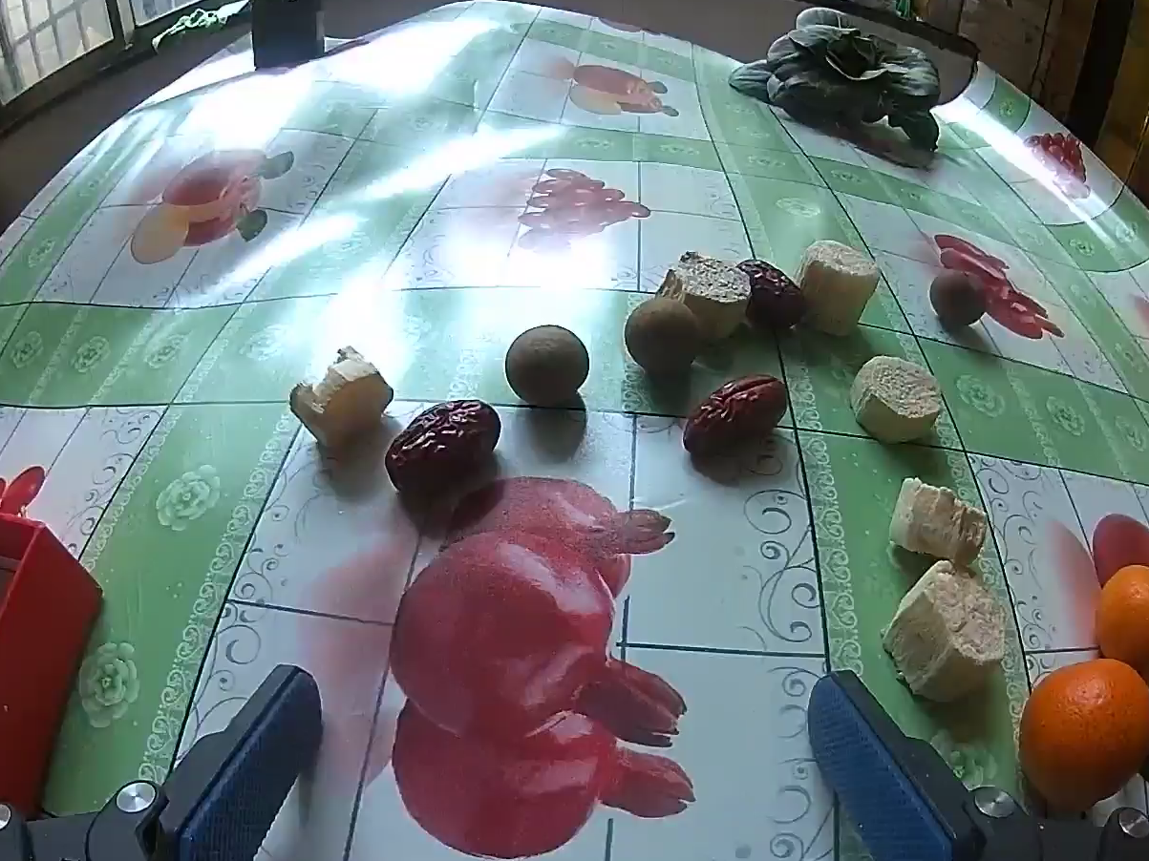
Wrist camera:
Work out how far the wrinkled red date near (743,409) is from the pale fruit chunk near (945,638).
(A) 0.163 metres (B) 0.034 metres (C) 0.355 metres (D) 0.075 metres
D
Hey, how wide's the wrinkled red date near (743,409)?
0.015 metres
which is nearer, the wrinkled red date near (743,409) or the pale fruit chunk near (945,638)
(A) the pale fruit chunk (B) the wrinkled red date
A
